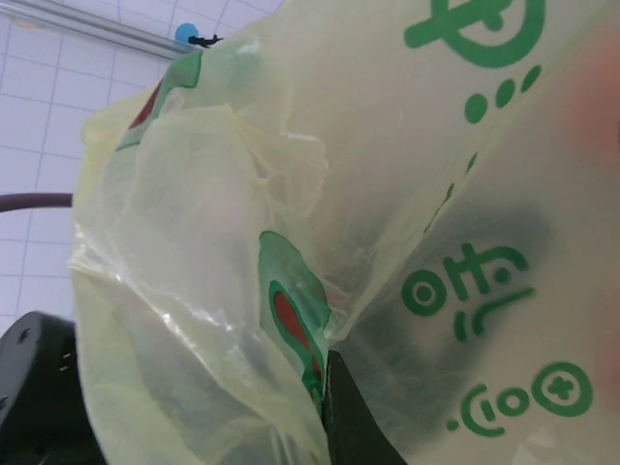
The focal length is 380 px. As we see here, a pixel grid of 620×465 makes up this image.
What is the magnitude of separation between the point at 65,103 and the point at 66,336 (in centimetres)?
71.3

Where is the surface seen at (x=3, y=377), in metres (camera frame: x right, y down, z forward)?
(-0.110, 0.051, 0.132)

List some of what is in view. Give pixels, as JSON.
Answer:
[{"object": "printed film", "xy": [292, 194]}]

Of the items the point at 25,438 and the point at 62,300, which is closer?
the point at 25,438

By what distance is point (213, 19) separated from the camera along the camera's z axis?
67.4 cm

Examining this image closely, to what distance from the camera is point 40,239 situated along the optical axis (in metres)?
0.66

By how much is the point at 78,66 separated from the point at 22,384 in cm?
75.9

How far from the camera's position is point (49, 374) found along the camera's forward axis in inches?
4.98

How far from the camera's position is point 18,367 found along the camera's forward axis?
0.13 metres

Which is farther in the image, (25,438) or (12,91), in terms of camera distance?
(12,91)

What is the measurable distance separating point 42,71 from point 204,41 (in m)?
0.29

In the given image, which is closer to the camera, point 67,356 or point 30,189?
point 67,356

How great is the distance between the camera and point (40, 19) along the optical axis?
2.160 feet

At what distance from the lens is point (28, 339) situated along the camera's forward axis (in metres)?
0.14

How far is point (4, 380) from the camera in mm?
130

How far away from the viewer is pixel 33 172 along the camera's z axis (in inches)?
25.86

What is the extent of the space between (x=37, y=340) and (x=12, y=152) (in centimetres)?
68.9

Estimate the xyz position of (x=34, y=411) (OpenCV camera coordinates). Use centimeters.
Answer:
(-9.0, 5.8, 12.1)
